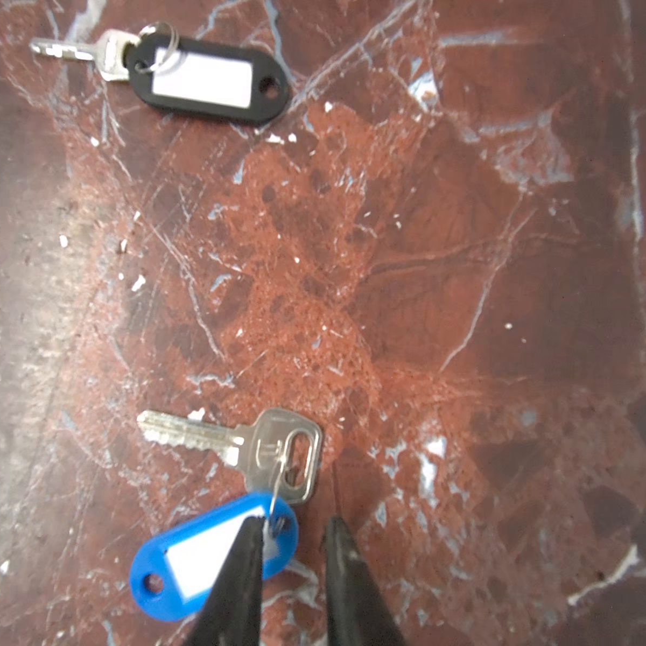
If the picture were rotated 90 degrees clockwise, would the blue key at pixel (x=277, y=453) appear above or below the blue tag at pixel (x=177, y=564)? Answer in JSON. -> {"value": "below"}
Reading this image like a line of Arabic text, which would you reach first, the blue tag at pixel (x=177, y=564) or the blue key at pixel (x=277, y=453)? Answer in JSON. -> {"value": "the blue key"}
Does the black key at pixel (x=211, y=78) fall inside the right half of the frame? Answer in JSON. -> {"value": "no"}
Of two statements, 'the black key at pixel (x=211, y=78) is left of the centre' and 'the black key at pixel (x=211, y=78) is right of the centre', which is false, the first or the second? Answer in JSON. -> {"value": "the second"}
